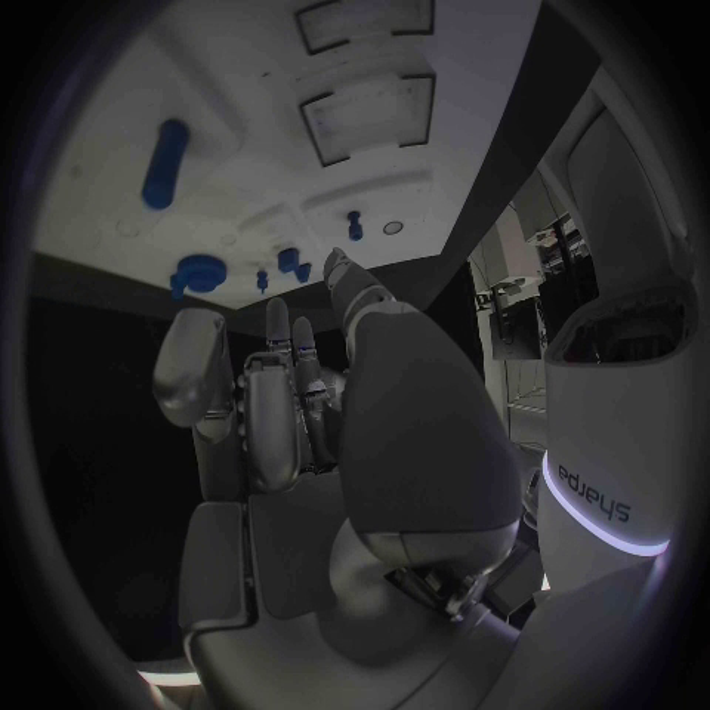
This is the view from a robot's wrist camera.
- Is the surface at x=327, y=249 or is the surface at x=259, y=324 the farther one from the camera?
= surface at x=259, y=324
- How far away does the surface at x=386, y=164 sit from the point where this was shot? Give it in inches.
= 4.9
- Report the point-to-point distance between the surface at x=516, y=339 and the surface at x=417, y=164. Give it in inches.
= 60.2
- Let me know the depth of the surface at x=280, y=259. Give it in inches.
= 8.1
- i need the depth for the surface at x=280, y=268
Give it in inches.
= 8.1
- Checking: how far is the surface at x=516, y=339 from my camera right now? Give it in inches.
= 44.7
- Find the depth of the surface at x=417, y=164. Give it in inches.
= 5.0
